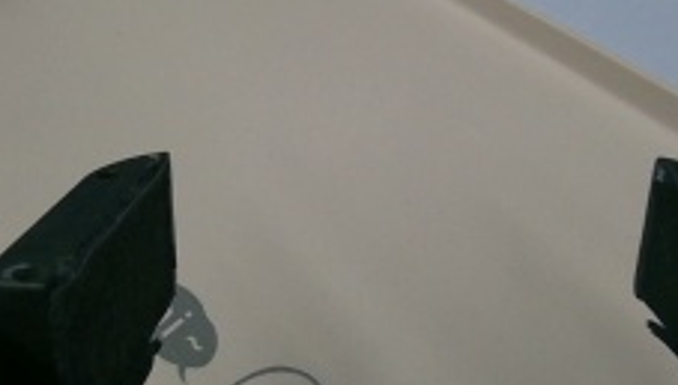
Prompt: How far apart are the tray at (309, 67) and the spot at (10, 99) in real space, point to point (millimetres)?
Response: About 122 millimetres.

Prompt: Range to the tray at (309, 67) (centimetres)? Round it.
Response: The camera is 26 centimetres from the tray at (309, 67).

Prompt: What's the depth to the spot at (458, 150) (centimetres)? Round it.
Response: Maybe 23 centimetres.

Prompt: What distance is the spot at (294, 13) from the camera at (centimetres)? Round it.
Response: About 29 centimetres from the camera.

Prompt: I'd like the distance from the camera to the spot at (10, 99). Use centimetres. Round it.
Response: It's 26 centimetres away.

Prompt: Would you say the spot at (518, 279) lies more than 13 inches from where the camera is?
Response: no

